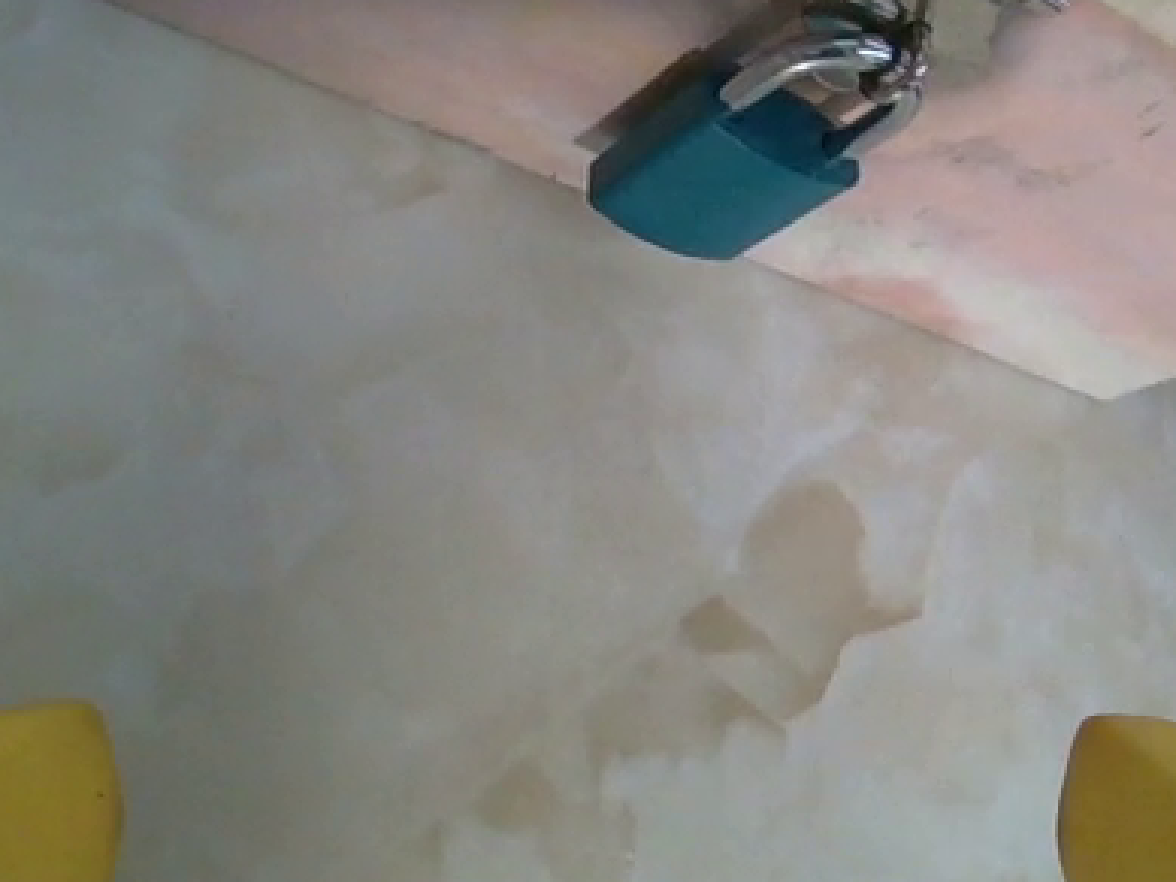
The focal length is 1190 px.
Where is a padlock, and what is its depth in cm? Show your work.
Pixel: (736, 155)
Endpoints: (711, 68), (799, 219)
Apparent span = sqrt((799 - 711)^2 + (219 - 68)^2) = 175 px
True span ≈ 2.2 cm
Distance from the camera = focal length * true span / apparent span = 1190 * 2.2 / 175 = 15.0 cm
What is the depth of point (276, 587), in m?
0.127
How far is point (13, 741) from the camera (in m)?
0.083
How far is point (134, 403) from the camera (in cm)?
12.6
